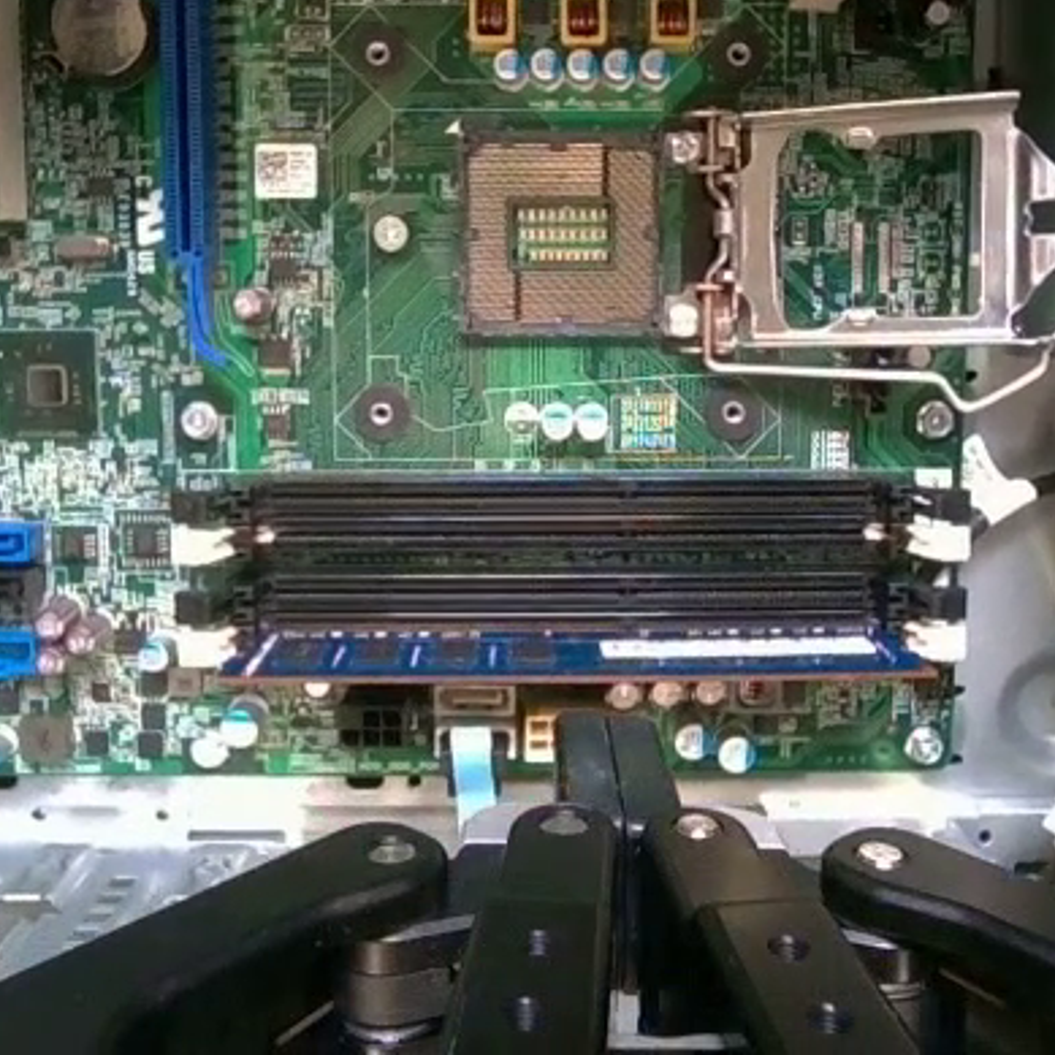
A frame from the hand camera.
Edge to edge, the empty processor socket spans 3.9 cm.
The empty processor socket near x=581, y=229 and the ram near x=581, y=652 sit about 8.6 cm from each other.
